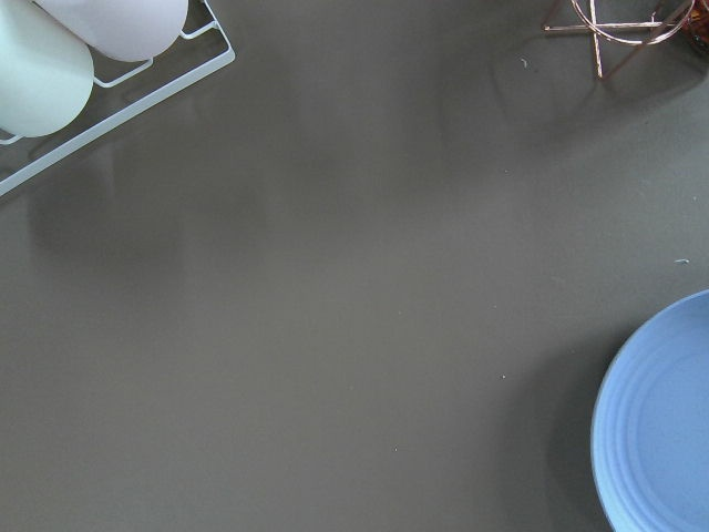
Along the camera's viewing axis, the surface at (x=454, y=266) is 39 centimetres out.
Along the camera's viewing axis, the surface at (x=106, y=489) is 38 centimetres out.
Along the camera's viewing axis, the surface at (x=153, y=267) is 39 centimetres out.
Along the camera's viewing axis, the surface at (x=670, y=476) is 37 centimetres out.
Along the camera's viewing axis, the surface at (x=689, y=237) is 39 centimetres out.
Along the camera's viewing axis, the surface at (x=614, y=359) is 36 centimetres out.
